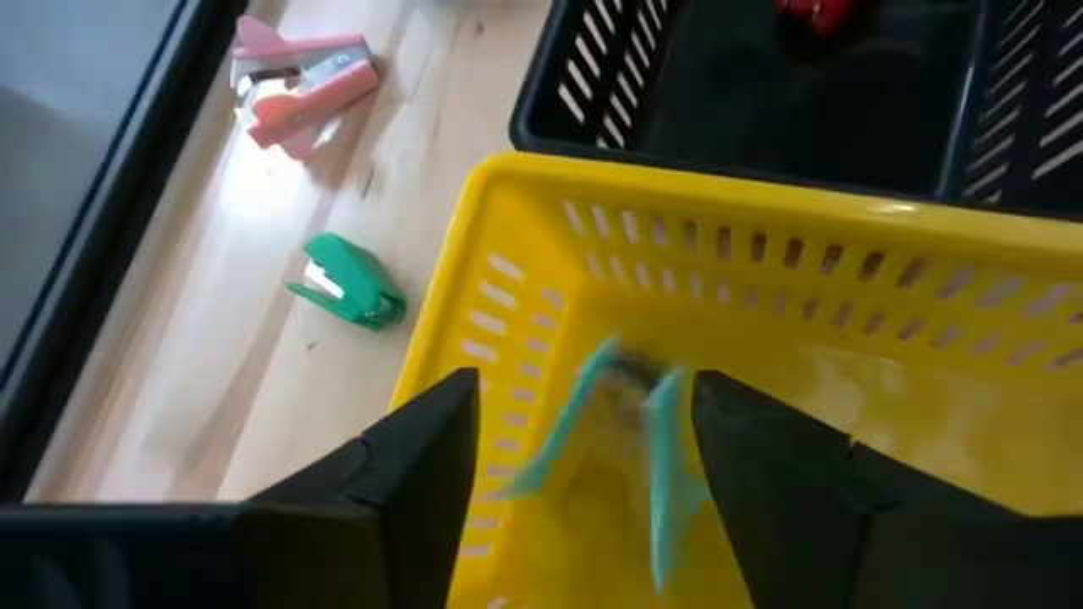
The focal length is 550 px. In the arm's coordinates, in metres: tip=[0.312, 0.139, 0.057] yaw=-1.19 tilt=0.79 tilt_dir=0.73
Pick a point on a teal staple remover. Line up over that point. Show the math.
Teal staple remover: at (665, 464)
Where the gripper would land: (640, 439)
Gap right in the picture: about 0.006 m
Gap up in the picture: about -0.008 m
Picture right, in the arm's axes = (cos(yaw), sin(yaw)) = (cos(-1.19), sin(-1.19)) = (0.372, -0.928)
Picture up, in the arm's axes = (-sin(yaw), cos(yaw)) = (0.928, 0.372)
Move = gap right * picture right + gap up * picture up = 0.006 * (0.372, -0.928) + (-0.008) * (0.928, 0.372) = (-0.005, -0.009) m
New position = tip + move = (0.312, 0.139) + (-0.005, -0.009) = (0.307, 0.130) m
Length of the move = sqrt((-0.005)^2 + (-0.009)^2) = 0.010 m
Lined up to begin with (within 0.02 m)? 0.010 < 0.02, so yes
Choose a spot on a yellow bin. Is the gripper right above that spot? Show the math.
Yellow bin: at (880, 322)
Where the gripper would land: (640, 439)
Gap right in the picture: about 0.060 m
Gap up in the picture: about 0.020 m
Picture right, in the arm's axes = (cos(yaw), sin(yaw)) = (cos(-1.19), sin(-1.19)) = (0.372, -0.928)
Picture up, in the arm's axes = (-sin(yaw), cos(yaw)) = (0.928, 0.372)
Move = gap right * picture right + gap up * picture up = 0.060 * (0.372, -0.928) + 0.020 * (0.928, 0.372) = (0.041, -0.048) m
New position = tip + move = (0.312, 0.139) + (0.041, -0.048) = (0.353, 0.091) m
Length of the move = sqrt(0.041^2 + (-0.048)^2) = 0.063 m
Lined up (within 0.02 m)? 0.063 >= 0.02, so no
